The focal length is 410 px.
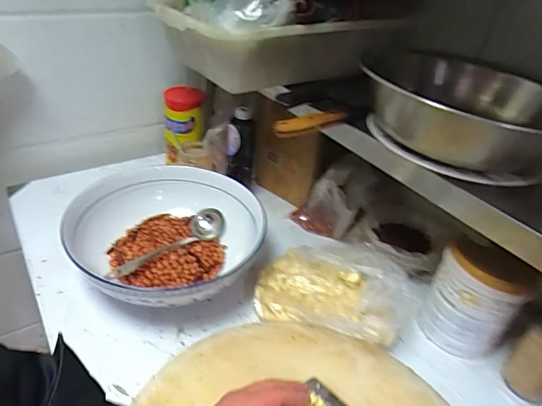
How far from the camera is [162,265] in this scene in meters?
0.748

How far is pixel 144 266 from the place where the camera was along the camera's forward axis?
73.6 centimetres

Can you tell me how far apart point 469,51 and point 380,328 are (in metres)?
0.617

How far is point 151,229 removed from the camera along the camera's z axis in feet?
2.763

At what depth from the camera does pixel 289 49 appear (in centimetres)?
76.7

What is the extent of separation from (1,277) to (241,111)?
796mm

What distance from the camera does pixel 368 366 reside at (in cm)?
62.3

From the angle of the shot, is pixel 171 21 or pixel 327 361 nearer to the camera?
pixel 327 361

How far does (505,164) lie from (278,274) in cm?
39.7

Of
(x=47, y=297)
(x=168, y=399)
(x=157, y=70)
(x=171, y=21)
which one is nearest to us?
(x=168, y=399)

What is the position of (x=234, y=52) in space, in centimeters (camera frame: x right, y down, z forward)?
(-6.5, -26.2, 71.0)

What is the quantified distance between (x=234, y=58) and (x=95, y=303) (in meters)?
0.503

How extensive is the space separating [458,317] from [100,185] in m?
0.718

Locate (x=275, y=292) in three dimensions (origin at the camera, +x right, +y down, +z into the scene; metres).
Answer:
(0.007, 0.158, 0.729)

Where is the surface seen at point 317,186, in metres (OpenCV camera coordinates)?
(0.098, -0.035, 0.884)

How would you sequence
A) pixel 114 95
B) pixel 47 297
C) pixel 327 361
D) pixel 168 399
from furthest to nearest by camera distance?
pixel 114 95, pixel 47 297, pixel 327 361, pixel 168 399

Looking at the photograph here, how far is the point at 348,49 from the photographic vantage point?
33.40 inches

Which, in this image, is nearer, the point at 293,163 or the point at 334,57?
the point at 334,57

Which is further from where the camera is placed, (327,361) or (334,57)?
(334,57)

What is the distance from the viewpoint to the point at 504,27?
859 millimetres

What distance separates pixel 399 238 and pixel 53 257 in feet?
2.367

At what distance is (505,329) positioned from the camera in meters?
0.690

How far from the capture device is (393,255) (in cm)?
81.9
